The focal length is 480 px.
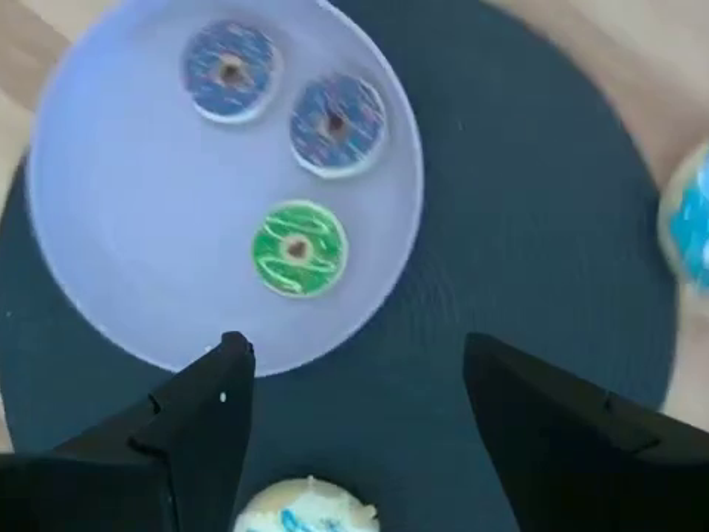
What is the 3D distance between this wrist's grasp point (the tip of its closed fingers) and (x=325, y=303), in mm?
140

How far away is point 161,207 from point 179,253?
26 millimetres

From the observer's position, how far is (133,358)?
0.260 metres

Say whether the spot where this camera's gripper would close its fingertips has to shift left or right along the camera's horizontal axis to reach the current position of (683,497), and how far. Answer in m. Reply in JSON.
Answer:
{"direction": "right", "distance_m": 0.034}

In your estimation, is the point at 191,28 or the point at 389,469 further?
the point at 389,469

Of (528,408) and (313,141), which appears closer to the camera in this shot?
(528,408)

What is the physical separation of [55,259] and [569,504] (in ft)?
0.806

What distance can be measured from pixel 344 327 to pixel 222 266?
73 millimetres

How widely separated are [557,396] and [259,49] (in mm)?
213

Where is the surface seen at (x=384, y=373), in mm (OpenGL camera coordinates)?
(16, -59, -264)

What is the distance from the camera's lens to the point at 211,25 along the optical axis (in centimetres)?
22.9

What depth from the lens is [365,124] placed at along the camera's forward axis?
0.230 m

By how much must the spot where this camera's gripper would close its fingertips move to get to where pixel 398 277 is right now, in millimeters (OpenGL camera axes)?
(22, 13, -149)

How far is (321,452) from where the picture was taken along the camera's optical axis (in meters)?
0.268

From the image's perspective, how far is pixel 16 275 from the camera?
0.253m

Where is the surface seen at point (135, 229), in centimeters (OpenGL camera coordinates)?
(-11.8, 1.9, -24.7)

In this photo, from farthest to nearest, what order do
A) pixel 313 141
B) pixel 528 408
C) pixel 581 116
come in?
1. pixel 581 116
2. pixel 313 141
3. pixel 528 408

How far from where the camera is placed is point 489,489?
27.3 centimetres

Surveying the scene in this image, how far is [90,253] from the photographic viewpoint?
23.9 cm

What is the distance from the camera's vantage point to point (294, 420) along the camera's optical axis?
265 millimetres

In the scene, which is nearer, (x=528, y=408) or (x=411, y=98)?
(x=528, y=408)

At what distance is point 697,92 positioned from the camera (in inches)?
10.09

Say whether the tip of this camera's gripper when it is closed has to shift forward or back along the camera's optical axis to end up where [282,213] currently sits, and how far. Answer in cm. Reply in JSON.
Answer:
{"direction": "forward", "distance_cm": 12.4}

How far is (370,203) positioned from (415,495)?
0.165 metres

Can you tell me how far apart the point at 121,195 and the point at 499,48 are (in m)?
0.210

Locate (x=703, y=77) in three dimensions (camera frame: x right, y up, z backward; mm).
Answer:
(175, 95, -256)

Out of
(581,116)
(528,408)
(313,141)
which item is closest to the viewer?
(528,408)
